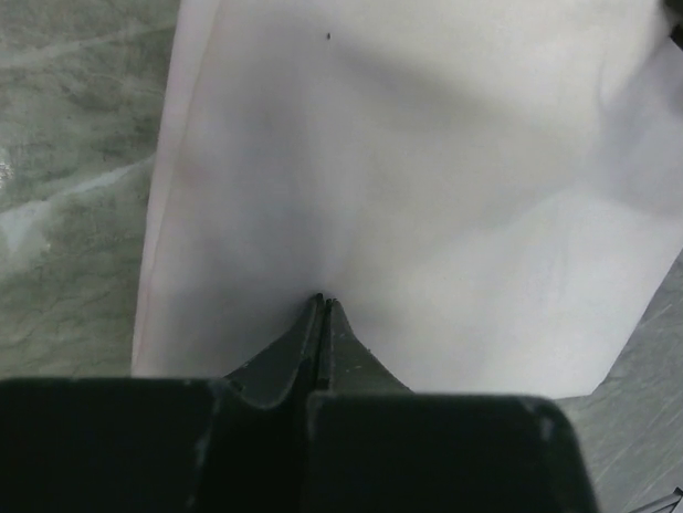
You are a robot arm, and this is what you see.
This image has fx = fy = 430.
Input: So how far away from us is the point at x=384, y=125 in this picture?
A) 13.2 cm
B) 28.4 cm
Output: A
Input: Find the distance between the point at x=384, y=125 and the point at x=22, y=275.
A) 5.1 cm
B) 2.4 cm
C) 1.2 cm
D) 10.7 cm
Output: D
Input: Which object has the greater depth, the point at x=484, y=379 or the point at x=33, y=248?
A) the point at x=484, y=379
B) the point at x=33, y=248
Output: A
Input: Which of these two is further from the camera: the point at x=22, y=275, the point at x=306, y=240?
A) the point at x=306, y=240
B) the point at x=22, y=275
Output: A
